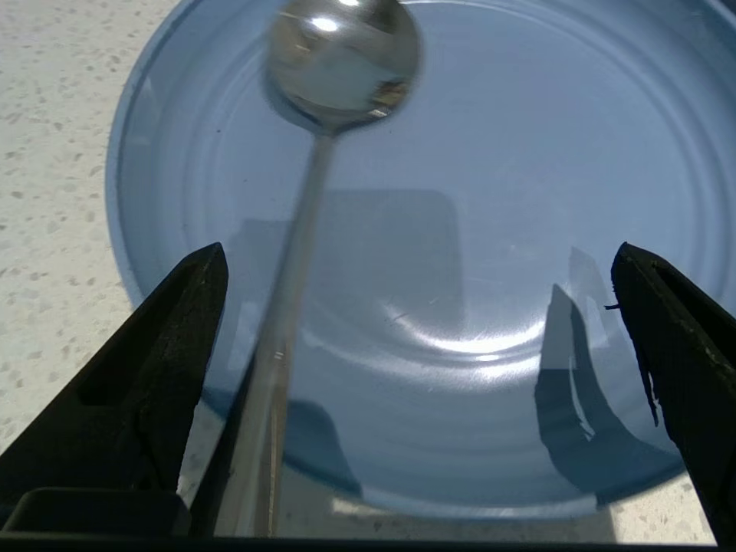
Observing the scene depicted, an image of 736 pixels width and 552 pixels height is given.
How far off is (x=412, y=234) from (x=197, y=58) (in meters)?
0.087

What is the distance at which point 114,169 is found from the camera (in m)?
0.132

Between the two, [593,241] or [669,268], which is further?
[593,241]

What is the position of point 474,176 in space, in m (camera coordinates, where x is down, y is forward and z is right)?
(-0.033, 0.164, 0.035)

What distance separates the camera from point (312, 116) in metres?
0.169

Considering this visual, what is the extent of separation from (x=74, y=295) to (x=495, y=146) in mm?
143

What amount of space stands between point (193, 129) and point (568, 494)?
0.480ft

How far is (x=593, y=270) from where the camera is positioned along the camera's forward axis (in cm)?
15.4

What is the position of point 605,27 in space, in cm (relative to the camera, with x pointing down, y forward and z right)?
(-8.6, 17.4, 8.3)

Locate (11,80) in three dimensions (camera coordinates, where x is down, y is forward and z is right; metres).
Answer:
(-0.073, 0.187, -0.133)

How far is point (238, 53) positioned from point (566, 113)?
112mm

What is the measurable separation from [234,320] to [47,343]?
5.8 cm

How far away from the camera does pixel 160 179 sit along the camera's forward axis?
0.486 feet

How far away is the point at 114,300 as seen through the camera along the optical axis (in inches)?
6.06

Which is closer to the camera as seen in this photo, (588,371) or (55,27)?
(588,371)

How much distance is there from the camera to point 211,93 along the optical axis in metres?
0.162

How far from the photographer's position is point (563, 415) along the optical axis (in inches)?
5.41

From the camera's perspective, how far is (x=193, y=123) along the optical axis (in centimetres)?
15.8

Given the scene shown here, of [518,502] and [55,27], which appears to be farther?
[55,27]

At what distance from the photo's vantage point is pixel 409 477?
121 mm
